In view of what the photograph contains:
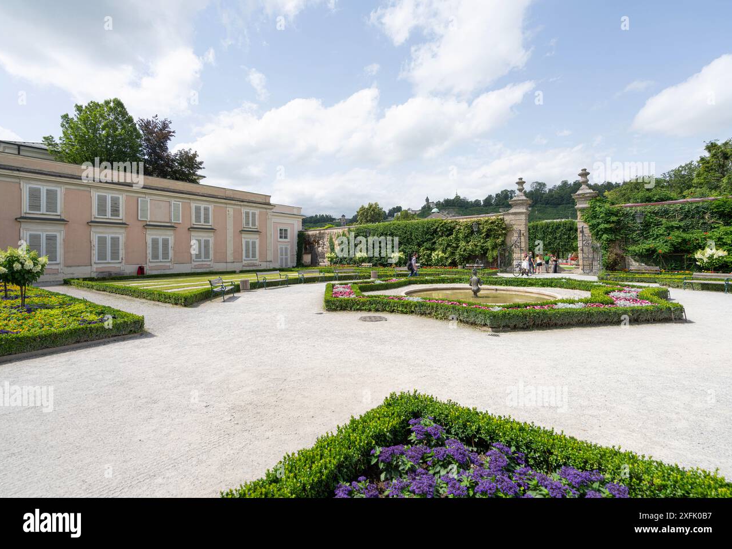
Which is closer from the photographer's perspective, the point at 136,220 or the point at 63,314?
the point at 63,314

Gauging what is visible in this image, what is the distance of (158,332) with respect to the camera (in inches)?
342

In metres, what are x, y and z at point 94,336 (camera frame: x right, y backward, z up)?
(-6.32, -7.73, -1.44)

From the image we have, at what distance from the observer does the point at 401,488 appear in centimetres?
248

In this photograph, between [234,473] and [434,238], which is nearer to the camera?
[234,473]

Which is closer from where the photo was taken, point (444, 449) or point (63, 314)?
point (444, 449)

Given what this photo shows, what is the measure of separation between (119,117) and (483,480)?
43.4m

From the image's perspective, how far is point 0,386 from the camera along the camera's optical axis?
206 inches

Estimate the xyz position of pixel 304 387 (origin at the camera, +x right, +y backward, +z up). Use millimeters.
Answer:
(-934, -5047, -1724)

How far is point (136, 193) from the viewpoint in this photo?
25.1 metres

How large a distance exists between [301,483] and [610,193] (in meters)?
72.5

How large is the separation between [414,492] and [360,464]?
1.97 ft

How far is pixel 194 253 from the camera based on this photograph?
28529 millimetres

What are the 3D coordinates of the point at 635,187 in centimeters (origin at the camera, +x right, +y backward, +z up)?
(4483, -5459, 1443)

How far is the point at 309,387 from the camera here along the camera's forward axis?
5043mm

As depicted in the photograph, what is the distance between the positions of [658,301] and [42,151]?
163ft

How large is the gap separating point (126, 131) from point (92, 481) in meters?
40.5

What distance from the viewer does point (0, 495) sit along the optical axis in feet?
9.12

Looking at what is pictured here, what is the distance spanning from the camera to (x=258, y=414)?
13.8ft
